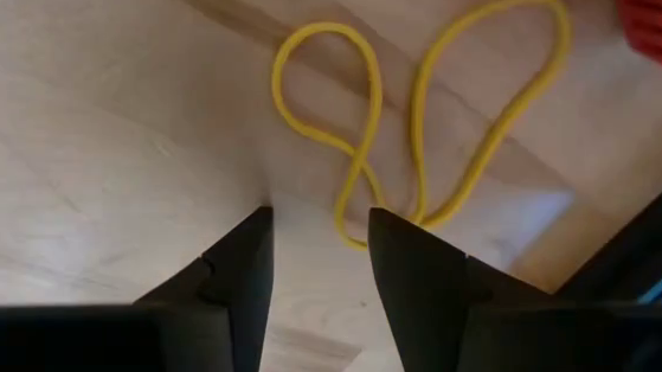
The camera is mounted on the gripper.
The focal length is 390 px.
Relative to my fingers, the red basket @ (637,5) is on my right.
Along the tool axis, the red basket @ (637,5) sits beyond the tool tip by 5 millimetres.
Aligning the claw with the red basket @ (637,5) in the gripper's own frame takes 75 millimetres right and 58 millimetres up.
